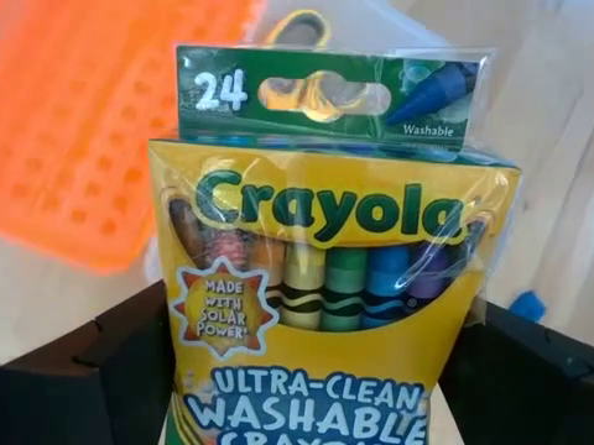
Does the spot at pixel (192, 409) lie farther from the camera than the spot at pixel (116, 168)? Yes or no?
No.

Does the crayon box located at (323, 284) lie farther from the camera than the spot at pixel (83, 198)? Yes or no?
No.

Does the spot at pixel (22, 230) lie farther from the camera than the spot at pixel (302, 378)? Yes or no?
Yes.

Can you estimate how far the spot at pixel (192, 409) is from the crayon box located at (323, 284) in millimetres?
39 mm.

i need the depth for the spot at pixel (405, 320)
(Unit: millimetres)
76 mm.

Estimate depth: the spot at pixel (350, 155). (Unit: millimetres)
70 mm.

